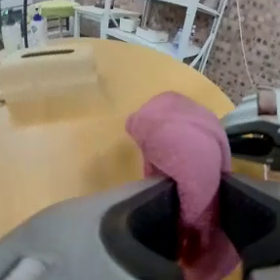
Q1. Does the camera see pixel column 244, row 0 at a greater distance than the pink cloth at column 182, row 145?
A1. Yes

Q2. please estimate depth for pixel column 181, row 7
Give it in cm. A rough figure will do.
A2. 112

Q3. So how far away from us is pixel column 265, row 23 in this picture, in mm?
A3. 655

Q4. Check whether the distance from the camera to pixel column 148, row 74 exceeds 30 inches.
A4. No

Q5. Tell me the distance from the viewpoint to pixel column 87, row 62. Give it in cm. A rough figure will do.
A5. 32

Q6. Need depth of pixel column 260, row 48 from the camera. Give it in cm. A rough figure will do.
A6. 82

